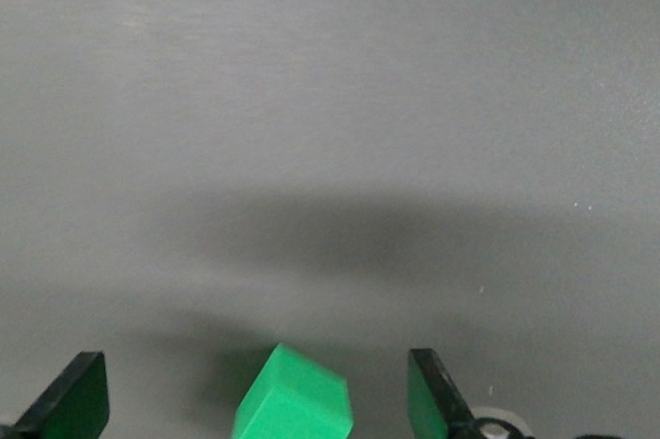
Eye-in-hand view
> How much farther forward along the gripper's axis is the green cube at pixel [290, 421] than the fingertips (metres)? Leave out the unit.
0.024
